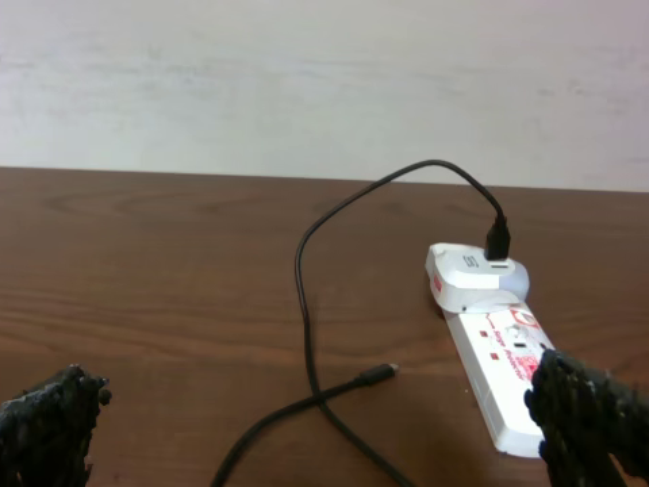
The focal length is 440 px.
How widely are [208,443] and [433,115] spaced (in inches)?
18.69

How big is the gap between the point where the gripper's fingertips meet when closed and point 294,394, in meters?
0.21

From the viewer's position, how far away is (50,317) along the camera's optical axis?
344 mm

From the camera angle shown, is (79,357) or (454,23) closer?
(79,357)

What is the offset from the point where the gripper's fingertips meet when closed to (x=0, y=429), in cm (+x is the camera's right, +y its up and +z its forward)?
(-4.6, 0.5, -2.8)

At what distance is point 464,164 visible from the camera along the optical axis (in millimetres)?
609

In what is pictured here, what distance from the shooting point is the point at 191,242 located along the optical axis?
449 millimetres

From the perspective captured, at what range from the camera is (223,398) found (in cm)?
28.8

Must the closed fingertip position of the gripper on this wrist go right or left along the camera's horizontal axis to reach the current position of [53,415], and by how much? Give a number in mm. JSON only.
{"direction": "left", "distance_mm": 44}

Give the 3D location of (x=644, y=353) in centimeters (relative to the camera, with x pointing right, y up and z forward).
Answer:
(24.5, -8.5, 34.8)

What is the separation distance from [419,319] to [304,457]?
155 millimetres

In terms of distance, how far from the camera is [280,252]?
0.44 meters

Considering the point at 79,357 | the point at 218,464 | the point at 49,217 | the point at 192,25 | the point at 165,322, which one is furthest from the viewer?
the point at 192,25

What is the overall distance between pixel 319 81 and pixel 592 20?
327 mm

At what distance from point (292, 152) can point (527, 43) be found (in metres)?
0.32

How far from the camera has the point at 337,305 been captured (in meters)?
0.38

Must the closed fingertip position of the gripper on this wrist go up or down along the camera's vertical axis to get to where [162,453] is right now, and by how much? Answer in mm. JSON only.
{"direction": "down", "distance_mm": 89}

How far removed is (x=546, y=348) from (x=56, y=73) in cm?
61.5

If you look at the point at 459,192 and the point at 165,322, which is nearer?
the point at 165,322

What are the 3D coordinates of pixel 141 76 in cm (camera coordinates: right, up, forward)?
(-23.2, 21.1, 53.9)

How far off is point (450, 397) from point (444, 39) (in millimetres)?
422

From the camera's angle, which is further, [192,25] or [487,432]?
[192,25]

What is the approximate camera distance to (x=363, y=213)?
20.63 inches

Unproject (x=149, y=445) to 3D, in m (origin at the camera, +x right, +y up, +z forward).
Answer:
(-0.104, -0.121, 0.255)

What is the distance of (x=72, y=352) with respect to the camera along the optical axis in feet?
1.03

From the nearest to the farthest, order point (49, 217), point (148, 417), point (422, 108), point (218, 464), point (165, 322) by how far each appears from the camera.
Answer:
point (218, 464) → point (148, 417) → point (165, 322) → point (49, 217) → point (422, 108)

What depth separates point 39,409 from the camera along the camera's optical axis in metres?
0.07
